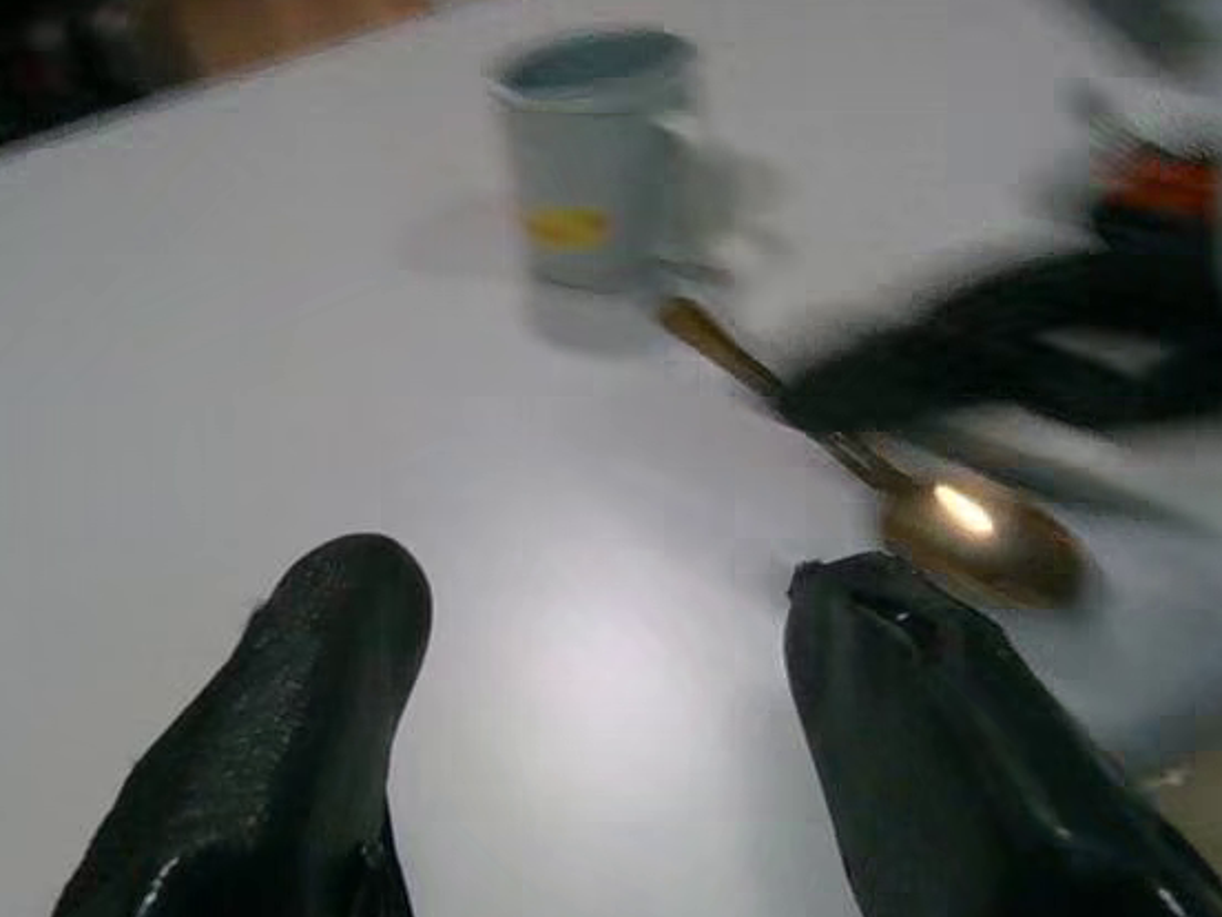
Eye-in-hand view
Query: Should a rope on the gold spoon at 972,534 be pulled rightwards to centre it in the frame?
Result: No
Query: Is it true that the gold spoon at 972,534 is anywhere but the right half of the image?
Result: No
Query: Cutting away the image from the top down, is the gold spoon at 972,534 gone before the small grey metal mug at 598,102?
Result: No
